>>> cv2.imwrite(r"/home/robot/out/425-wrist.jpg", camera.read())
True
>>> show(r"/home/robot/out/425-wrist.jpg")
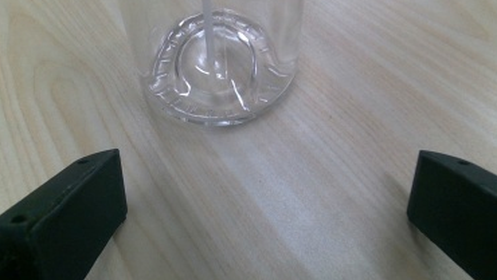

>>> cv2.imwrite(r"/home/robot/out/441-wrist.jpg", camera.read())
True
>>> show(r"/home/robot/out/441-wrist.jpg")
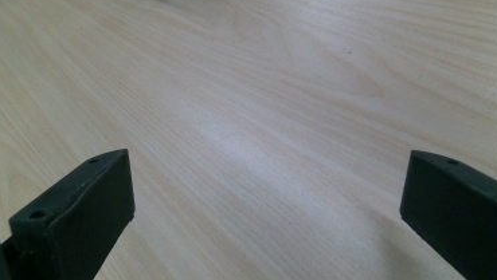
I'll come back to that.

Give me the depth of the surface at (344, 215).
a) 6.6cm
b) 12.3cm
b) 12.3cm
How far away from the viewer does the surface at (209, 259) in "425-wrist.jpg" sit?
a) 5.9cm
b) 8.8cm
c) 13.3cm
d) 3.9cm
b) 8.8cm
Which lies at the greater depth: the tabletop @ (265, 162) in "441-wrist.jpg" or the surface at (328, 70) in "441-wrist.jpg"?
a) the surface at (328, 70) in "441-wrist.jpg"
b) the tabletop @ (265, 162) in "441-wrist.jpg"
a) the surface at (328, 70) in "441-wrist.jpg"
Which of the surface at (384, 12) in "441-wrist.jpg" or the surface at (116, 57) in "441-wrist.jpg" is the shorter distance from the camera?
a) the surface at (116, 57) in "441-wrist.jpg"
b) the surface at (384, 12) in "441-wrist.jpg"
b) the surface at (384, 12) in "441-wrist.jpg"
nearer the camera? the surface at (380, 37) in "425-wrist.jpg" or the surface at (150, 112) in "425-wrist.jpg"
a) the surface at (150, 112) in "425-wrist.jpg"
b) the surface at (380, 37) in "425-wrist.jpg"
a) the surface at (150, 112) in "425-wrist.jpg"
